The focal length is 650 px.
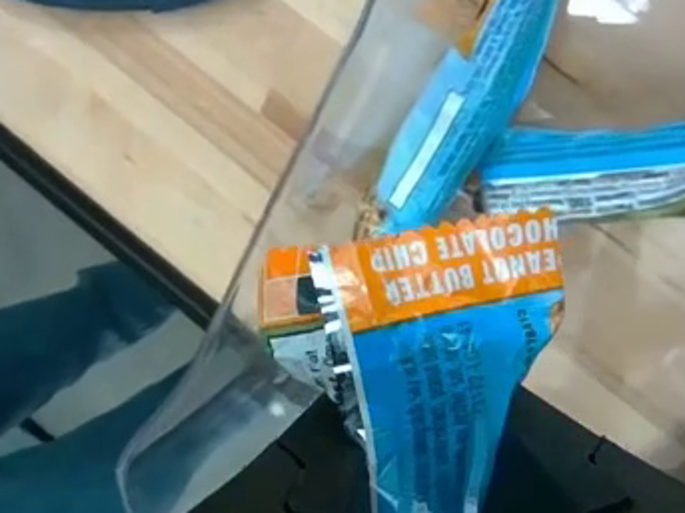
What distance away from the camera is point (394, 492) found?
8.1cm

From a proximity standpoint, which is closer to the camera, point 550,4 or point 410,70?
point 550,4

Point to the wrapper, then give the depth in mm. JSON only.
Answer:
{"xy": [422, 450], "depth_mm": 80}

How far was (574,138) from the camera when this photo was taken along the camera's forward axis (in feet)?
0.655

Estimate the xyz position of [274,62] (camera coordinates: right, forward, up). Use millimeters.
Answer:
(-26, 259, 76)

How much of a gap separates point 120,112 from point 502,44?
0.620 feet

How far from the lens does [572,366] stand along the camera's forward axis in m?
0.251

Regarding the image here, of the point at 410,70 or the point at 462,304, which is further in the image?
the point at 410,70

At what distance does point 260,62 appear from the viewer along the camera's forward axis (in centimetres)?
26.2

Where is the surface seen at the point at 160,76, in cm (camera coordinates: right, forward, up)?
(-7.8, 28.6, 7.7)

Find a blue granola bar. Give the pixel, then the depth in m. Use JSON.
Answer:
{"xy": [422, 358], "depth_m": 0.079}

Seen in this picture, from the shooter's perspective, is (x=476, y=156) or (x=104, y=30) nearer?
(x=476, y=156)

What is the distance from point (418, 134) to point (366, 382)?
0.146m

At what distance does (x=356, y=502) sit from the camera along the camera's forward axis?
6.5 centimetres

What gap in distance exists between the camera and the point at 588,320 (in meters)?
0.242

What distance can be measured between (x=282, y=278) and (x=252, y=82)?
7.86 inches

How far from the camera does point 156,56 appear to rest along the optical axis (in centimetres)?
28.3

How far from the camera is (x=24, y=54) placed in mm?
316

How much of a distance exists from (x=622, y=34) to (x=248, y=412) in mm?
199
